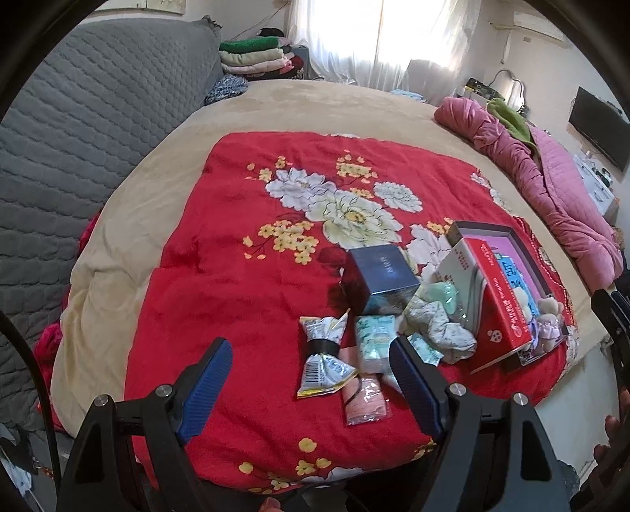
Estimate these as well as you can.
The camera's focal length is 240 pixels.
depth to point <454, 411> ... 6.4 centimeters
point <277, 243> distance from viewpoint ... 36.7 centimeters
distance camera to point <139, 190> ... 42.8 centimeters
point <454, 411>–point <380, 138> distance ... 82.4 centimeters
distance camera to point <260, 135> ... 56.0 centimeters
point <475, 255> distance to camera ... 28.1 centimeters
